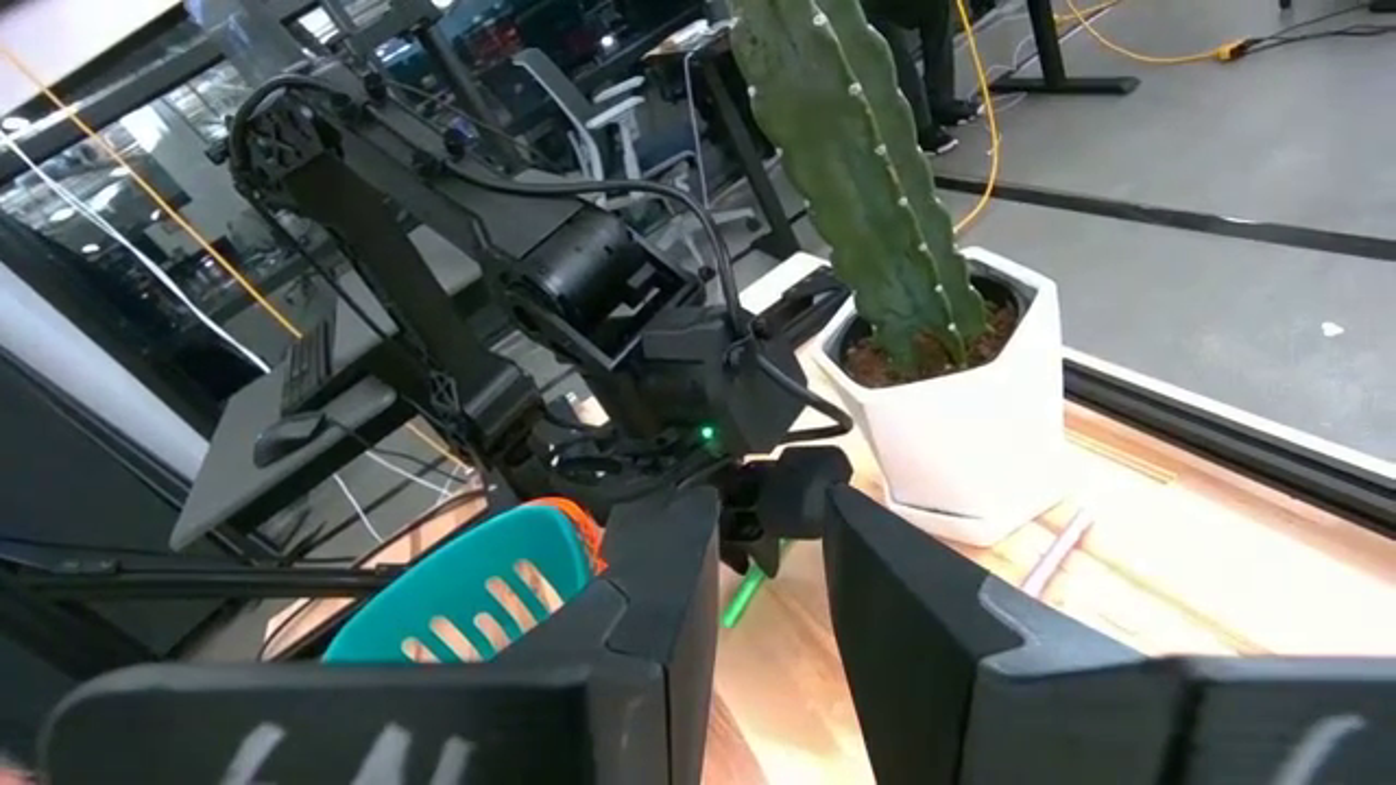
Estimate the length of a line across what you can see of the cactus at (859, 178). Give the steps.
True span: about 5.9 cm
Opposite edges: (808, 197), (923, 155)
Apparent span = sqrt((923 - 808)^2 + (197 - 155)^2) = 122 px
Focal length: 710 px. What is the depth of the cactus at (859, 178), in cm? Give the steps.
Distance from the camera = focal length * true span / apparent span = 710 * 5.9 / 122 = 34.3 cm
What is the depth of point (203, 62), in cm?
286.6
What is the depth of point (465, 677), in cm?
3.5
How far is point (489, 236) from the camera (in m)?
0.39
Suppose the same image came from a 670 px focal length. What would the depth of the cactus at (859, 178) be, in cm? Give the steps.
Distance from the camera = focal length * true span / apparent span = 670 * 5.9 / 122 = 32.4 cm
